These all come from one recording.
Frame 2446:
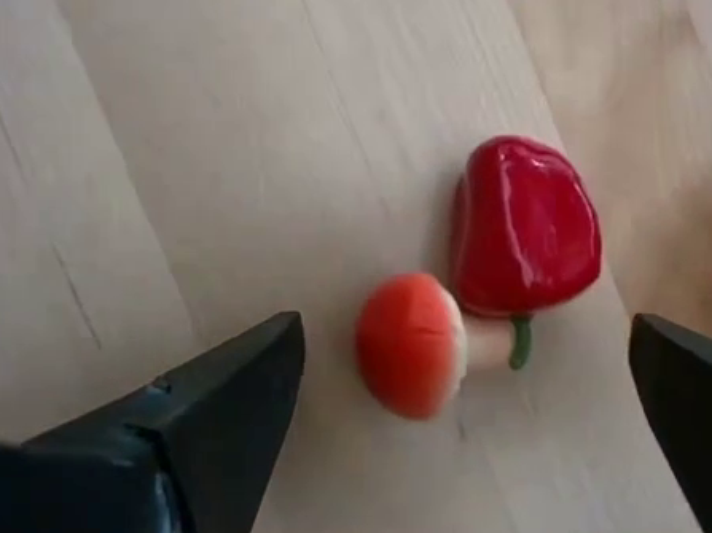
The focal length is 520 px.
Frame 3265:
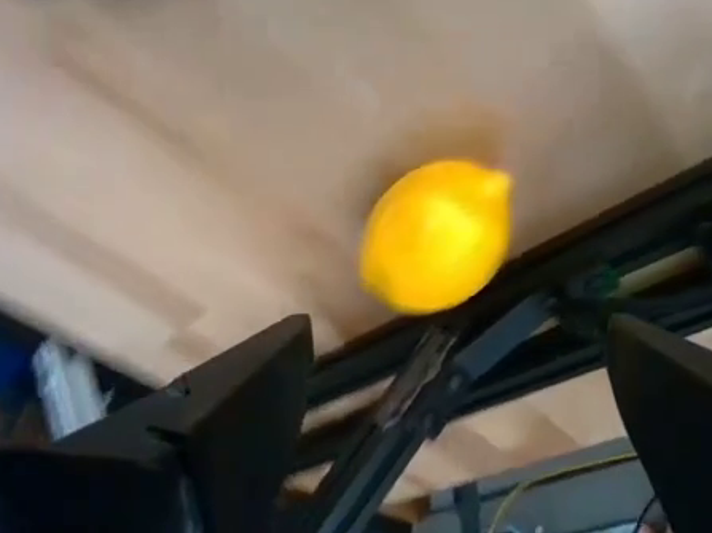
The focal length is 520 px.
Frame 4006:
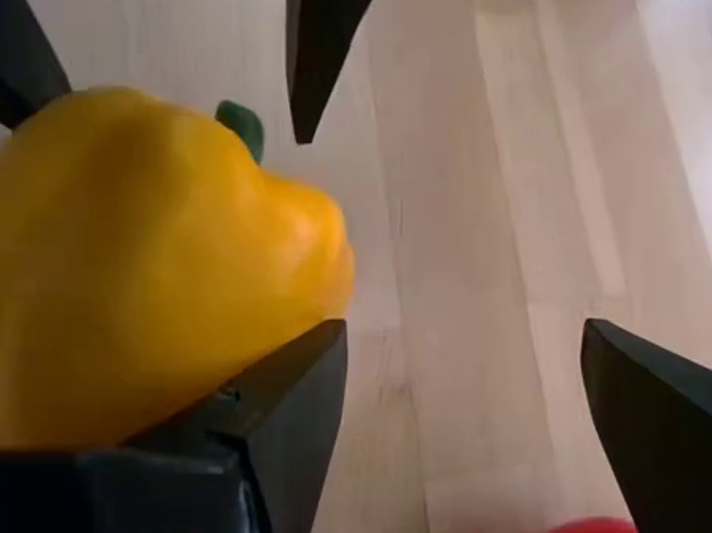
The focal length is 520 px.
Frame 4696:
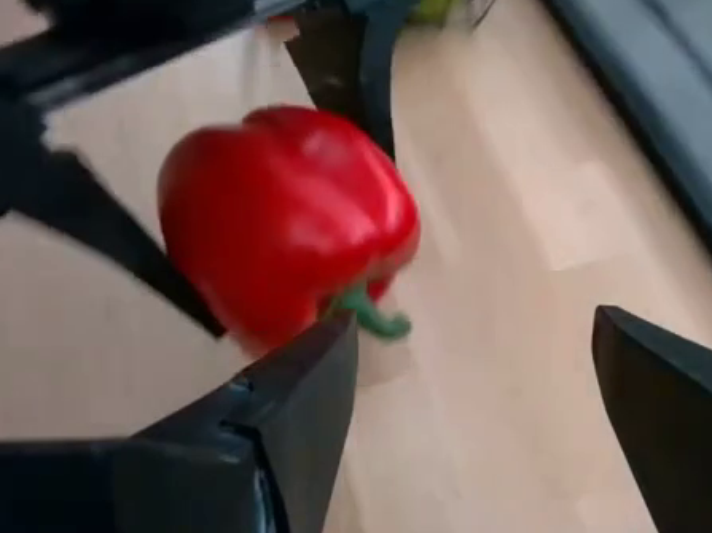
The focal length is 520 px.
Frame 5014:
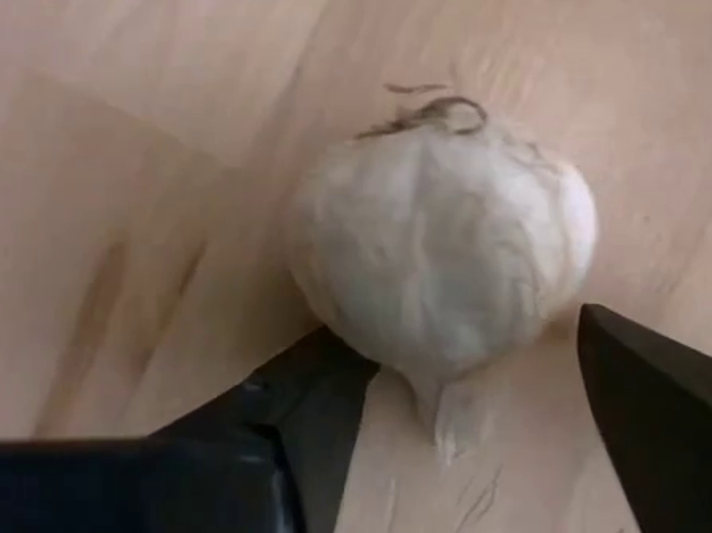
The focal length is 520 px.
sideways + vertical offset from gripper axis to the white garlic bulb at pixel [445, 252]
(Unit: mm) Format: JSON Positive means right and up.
{"right_mm": -5, "up_mm": 20}

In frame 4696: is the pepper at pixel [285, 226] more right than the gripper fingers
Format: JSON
{"value": false}

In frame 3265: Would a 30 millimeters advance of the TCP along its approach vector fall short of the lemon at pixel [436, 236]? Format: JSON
{"value": true}

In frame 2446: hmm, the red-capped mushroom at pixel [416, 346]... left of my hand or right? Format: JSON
{"value": "left"}

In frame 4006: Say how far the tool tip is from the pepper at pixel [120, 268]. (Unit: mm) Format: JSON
{"value_mm": 66}

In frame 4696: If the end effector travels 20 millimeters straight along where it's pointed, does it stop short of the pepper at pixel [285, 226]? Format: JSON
{"value": true}

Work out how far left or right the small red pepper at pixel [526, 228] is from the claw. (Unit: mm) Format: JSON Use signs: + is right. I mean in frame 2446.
{"right_mm": 11}

